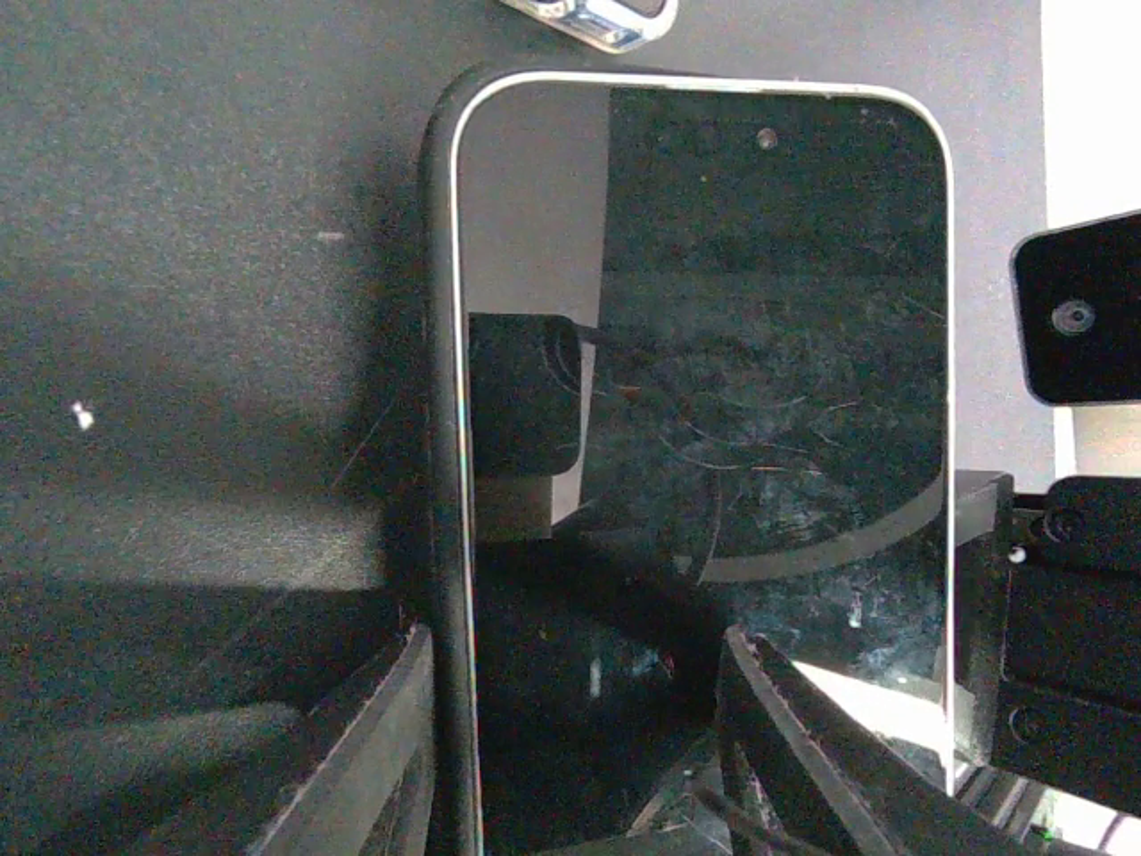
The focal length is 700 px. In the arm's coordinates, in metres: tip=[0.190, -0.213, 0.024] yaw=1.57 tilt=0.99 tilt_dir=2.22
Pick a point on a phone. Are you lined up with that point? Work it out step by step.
Phone: pixel (714, 357)
Spot straight below the gripper: (576, 675)
Error right in the image ≈ 0.014 m
Error up in the image ≈ 0.044 m
Image right, in the arm's axes = (cos(yaw), sin(yaw)) = (cos(1.57), sin(1.57)) = (0.001, 1.000)
Image up, in the arm's axes = (-sin(yaw), cos(yaw)) = (-1.000, 0.001)
Move = error right * image right + error up * image up = 0.014 * (0.001, 1.000) + 0.044 * (-1.000, 0.001) = (-0.044, 0.014) m
Target = tip + move = (0.190, -0.213) + (-0.044, 0.014) = (0.146, -0.199) m
Length of the move = sqrt((-0.044)^2 + 0.014^2) = 0.046 m
Lined up (within 0.02 m)? 0.046 >= 0.02, so no
